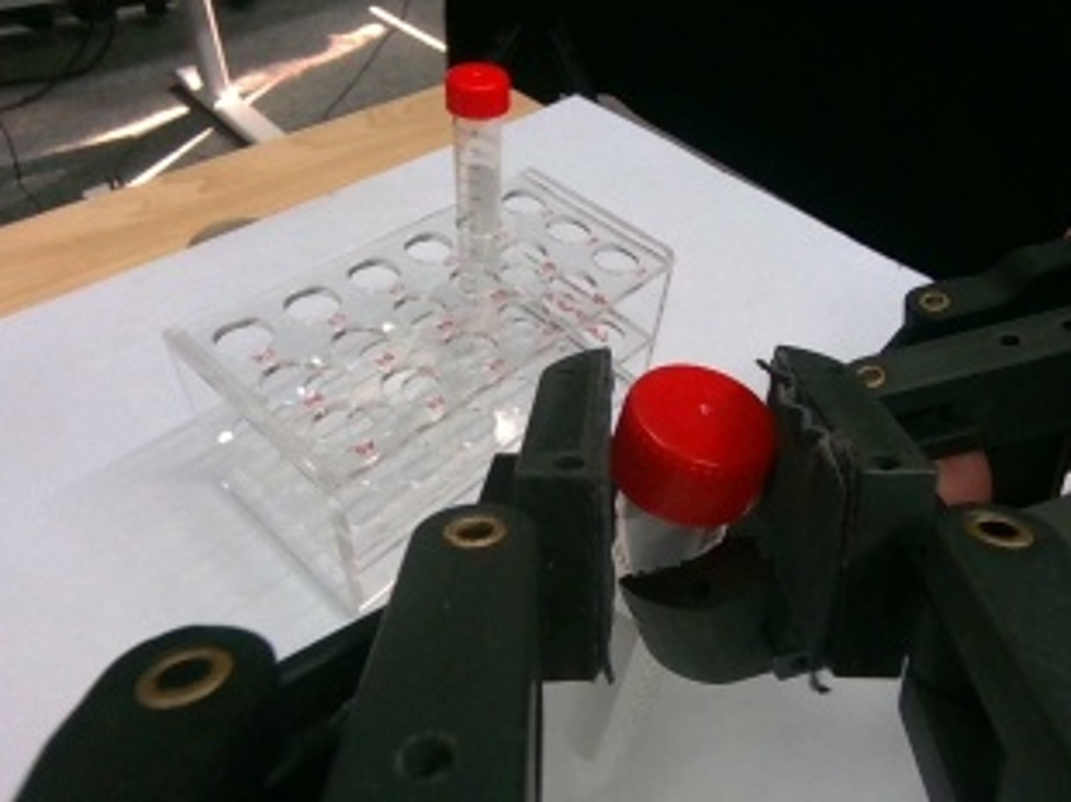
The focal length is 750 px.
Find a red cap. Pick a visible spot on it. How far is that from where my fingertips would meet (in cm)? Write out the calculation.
Where the fingertips would meet: pixel (685, 438), depth ≈ 11.4 cm
Red cap: pixel (696, 430), depth ≈ 9.3 cm
Forward = object depth - fingertip depth = 9.3 - 11.4 = -2.1 cm
Right of the fingertips ≈ 0.0 cm
Down from the fingertips ≈ -0.2 cm
Straight-line distance = √(forward² + right² + down²) = √((-2.1)² + 0.0² + (-0.2)²) = 2.1 cm
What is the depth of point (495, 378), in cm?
23.4
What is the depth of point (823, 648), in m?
0.08
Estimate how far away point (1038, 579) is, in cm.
6.3
